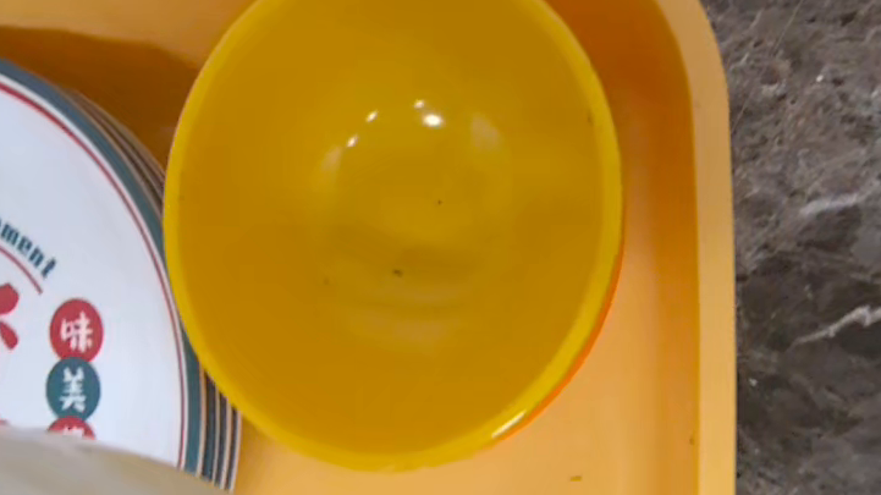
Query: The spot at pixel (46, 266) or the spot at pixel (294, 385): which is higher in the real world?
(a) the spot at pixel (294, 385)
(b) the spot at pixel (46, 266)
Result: a
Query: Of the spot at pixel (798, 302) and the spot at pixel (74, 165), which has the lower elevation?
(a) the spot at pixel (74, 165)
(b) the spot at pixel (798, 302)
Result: b
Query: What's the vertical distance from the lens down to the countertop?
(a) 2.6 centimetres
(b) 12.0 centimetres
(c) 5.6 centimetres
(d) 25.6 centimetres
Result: d
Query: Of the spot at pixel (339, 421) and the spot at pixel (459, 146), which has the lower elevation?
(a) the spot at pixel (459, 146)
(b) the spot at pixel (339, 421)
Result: a
